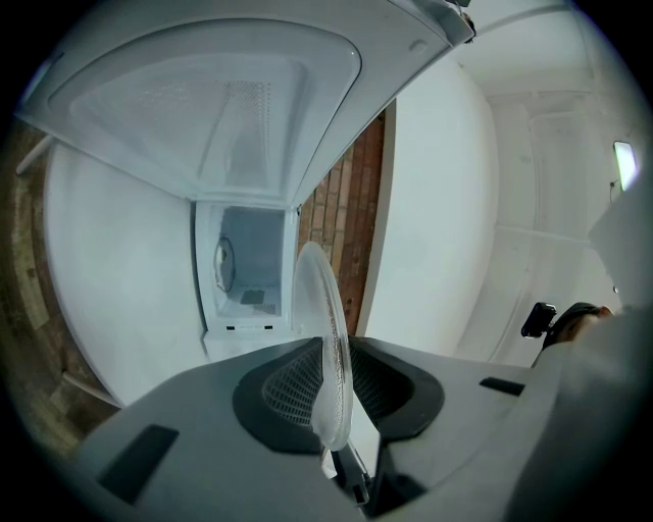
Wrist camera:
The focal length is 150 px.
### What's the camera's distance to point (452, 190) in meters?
0.813 metres

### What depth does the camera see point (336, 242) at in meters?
0.774 metres

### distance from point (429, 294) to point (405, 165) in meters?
0.808 metres

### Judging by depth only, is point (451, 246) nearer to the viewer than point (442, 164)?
nope

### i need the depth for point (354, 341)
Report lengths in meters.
0.098 metres

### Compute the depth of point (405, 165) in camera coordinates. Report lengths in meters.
0.658 metres

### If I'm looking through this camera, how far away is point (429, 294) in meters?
0.926 metres

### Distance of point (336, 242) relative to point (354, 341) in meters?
0.690 metres

